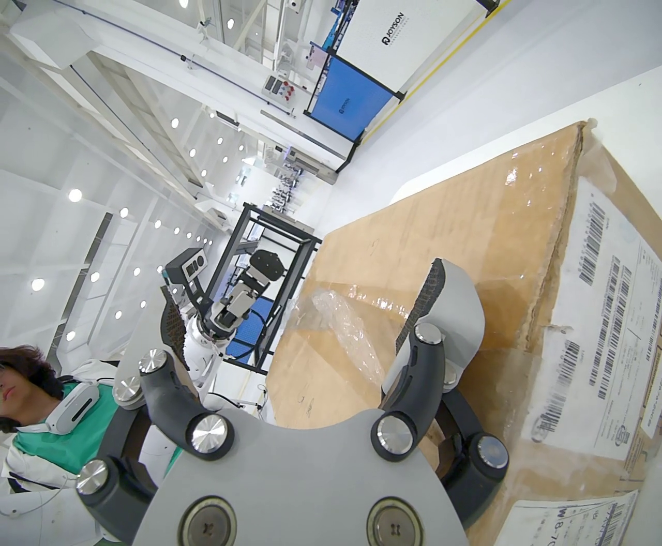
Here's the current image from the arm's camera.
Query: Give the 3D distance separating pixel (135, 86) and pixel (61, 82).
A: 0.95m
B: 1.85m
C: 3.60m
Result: A
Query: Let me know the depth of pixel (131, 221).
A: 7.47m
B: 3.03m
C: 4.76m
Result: C
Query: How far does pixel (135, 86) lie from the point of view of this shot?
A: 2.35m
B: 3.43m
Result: B
